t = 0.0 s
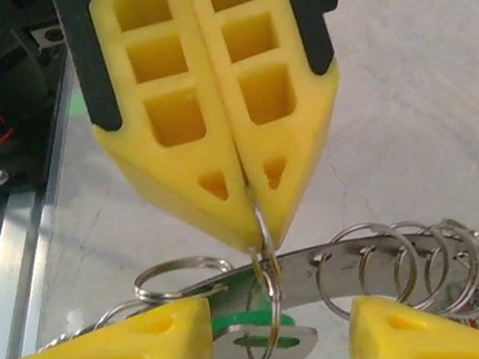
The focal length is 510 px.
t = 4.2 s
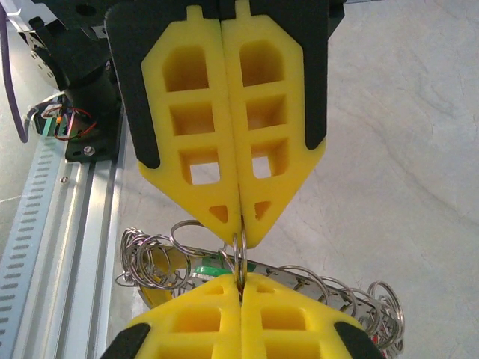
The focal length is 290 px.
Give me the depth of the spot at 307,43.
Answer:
7.2 centimetres
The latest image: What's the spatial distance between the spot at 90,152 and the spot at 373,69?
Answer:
44.8 centimetres
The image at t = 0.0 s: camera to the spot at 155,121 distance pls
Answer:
10.1 centimetres
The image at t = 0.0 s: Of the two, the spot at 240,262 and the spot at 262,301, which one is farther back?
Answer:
the spot at 240,262
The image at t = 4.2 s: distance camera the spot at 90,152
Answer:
38.9 centimetres
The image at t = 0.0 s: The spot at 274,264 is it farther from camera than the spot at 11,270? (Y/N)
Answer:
N
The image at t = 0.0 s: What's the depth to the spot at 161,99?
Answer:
9.8 centimetres
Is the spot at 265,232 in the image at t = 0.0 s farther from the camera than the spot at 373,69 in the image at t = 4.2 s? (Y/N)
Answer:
N
